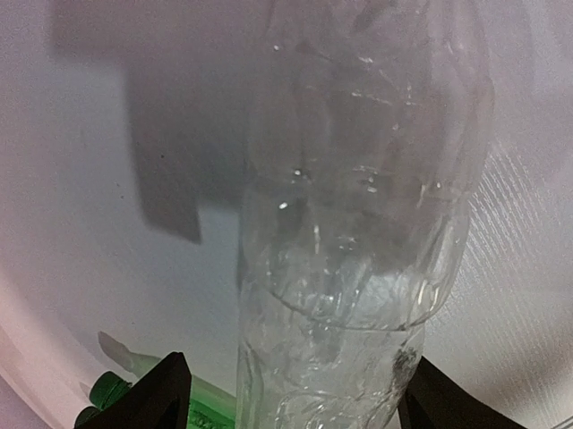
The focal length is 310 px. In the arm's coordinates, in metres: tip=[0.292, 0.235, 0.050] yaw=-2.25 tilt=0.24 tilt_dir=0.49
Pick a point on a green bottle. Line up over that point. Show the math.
Green bottle: at (211, 406)
Going straight down, the gripper lands at: (305, 321)
Offset right in the picture ~ -0.063 m
Offset up in the picture ~ -0.096 m
Picture right, in the arm's axes = (cos(yaw), sin(yaw)) = (cos(-2.25), sin(-2.25)) = (-0.628, -0.778)
Picture up, in the arm's axes = (-sin(yaw), cos(yaw)) = (0.778, -0.628)
Move = offset right * picture right + offset up * picture up = -0.063 * (-0.628, -0.778) + (-0.096) * (0.778, -0.628) = (-0.035, 0.109) m
New position = tip + move = (0.292, 0.235) + (-0.035, 0.109) = (0.257, 0.344) m
Length of the move = sqrt((-0.035)**2 + 0.109**2) = 0.114 m
Lined up already (within 0.02 m)? 0.114 >= 0.02, so no
